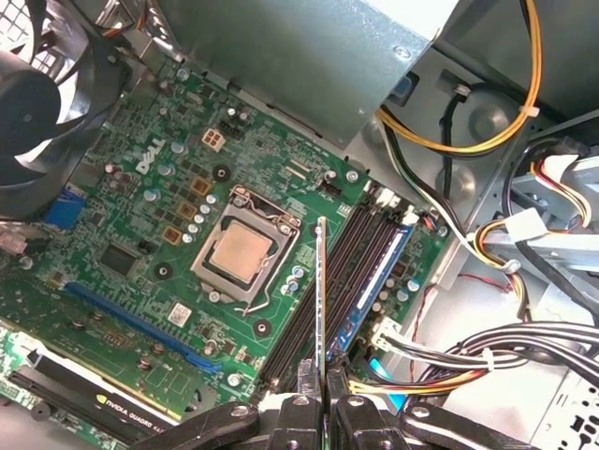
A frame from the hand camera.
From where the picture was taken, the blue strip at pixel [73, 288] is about 9.1 in away.
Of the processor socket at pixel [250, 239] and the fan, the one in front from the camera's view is the fan.
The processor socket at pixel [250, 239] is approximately 1.9 in in width.
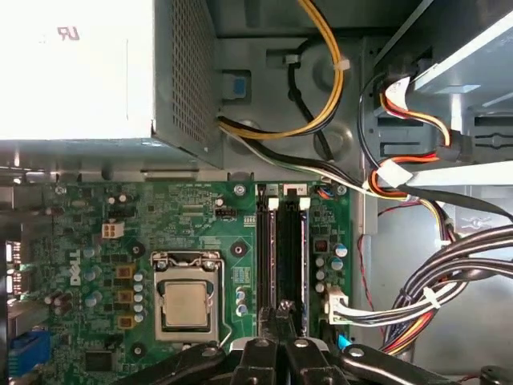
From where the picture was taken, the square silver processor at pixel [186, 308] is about 9.0 in away.
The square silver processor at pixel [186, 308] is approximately 1.2 in in width.
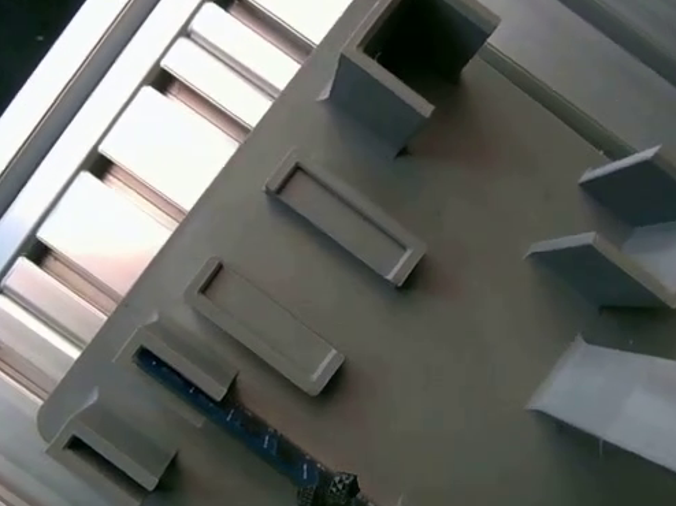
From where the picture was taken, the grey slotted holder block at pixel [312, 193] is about 7.3 in away.
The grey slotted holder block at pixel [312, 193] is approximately 0.7 in in width.
